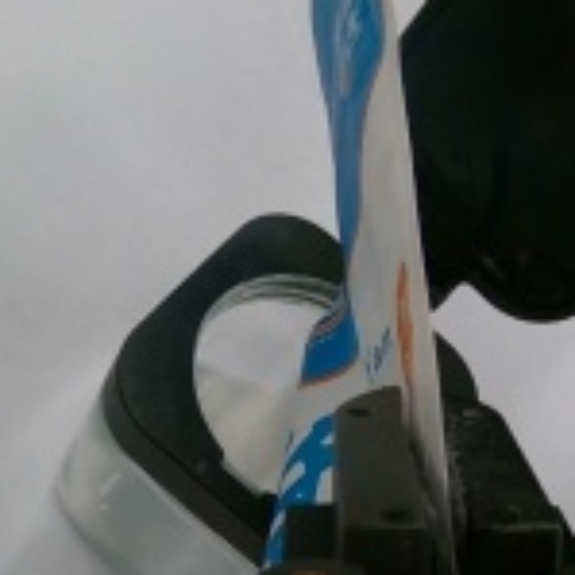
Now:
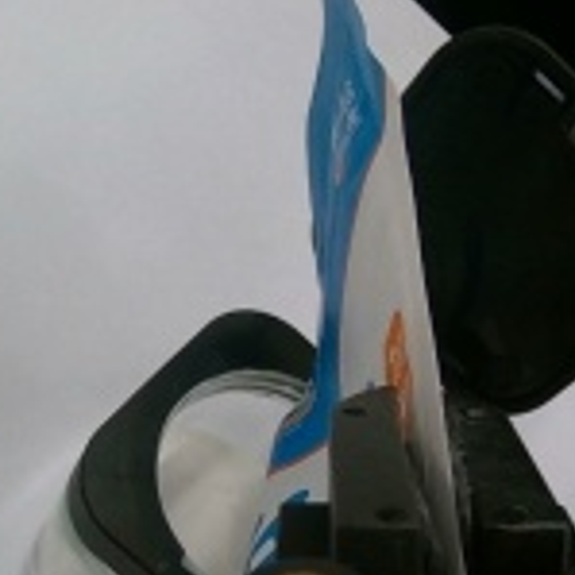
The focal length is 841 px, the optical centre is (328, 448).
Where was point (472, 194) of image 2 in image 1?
[516, 84]
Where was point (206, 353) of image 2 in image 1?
[237, 258]
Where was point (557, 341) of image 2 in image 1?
out of view
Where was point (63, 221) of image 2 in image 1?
[83, 138]
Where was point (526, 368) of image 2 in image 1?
[568, 270]
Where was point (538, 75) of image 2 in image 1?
out of view
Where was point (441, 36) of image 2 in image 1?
out of view
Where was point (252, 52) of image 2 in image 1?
out of view
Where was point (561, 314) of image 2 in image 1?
out of view
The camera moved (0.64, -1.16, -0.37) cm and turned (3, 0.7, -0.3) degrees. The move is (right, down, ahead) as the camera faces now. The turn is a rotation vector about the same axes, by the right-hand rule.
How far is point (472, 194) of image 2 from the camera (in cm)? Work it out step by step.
Same point in image 1: (516, 84)
Lens distortion: small
With the camera's turn undone = (516, 84) rotated by (-3, -0.7, 0.3) degrees = (503, 137)
Parallax in y = 137 - 194 = -57 px
Pixels from centre = 137 - 448 = -311 px
Depth = (focal length × move down - pixels from centre × move ahead) / parallax = (841 × (-1.16) - (-311) × (-0.37)) / (-57) = (-975.56 - 115.07) / (-57) = -1090.63 / (-57) = 19.1 cm
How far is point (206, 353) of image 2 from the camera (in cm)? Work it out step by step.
Same point in image 1: (237, 258)
Lens distortion: small
With the camera's turn undone = (237, 258) rotated by (-3, -0.7, 0.3) degrees = (228, 303)
Parallax in y = 303 - 353 = -50 px
Pixels from centre = 303 - 448 = -145 px
Depth = (focal length × move down - pixels from centre × move ahead) / parallax = (841 × (-1.16) - (-145) × (-0.37)) / (-50) = (-975.56 - 53.65) / (-50) = -1029.21 / (-50) = 20.6 cm
